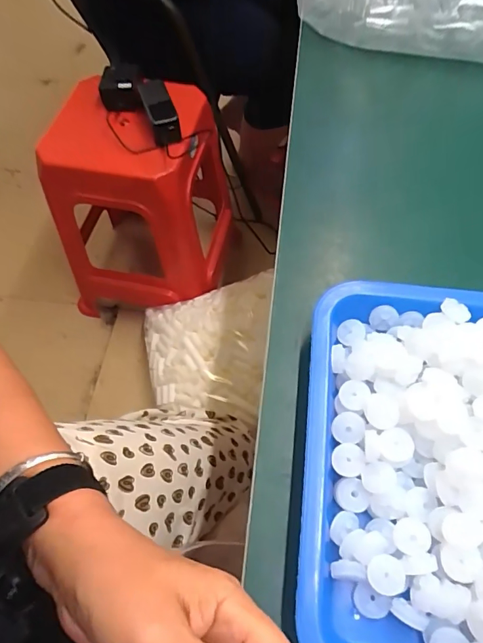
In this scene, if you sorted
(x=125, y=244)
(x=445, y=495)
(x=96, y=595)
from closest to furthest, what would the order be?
(x=96, y=595) < (x=445, y=495) < (x=125, y=244)

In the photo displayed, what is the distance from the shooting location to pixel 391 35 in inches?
22.49

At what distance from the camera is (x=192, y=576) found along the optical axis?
0.198 meters

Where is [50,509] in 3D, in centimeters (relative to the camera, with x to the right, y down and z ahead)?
(-9.9, 9.8, 22.3)

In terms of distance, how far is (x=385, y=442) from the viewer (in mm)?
278

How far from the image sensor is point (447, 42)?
546mm

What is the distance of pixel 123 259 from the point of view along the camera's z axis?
1507mm

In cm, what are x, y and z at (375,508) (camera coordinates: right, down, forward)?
(8.2, 11.6, 26.7)

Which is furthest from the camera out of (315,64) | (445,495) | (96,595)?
(315,64)

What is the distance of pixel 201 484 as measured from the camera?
0.553 m

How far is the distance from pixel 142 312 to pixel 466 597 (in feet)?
3.656

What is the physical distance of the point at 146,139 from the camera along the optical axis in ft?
3.080

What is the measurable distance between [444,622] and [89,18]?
1.348 meters

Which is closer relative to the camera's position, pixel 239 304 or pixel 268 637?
pixel 268 637

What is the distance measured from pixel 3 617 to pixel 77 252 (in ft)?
3.125

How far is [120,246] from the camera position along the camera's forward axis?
4.943 feet

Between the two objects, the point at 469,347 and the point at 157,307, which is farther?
the point at 157,307

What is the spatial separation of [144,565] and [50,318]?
3.920ft

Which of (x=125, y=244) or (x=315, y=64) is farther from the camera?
(x=125, y=244)

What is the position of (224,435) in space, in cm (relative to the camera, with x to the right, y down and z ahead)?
(-2.5, 17.0, 64.7)

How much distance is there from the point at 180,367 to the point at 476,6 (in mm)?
739

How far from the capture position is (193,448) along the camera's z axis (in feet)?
1.879

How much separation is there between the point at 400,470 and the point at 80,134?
0.948 m
